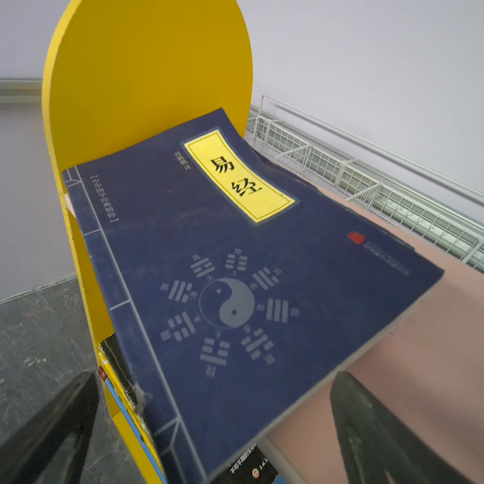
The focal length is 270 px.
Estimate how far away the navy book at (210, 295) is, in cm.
14.0
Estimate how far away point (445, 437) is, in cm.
11.2
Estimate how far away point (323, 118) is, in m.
0.406
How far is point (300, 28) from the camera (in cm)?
40.2
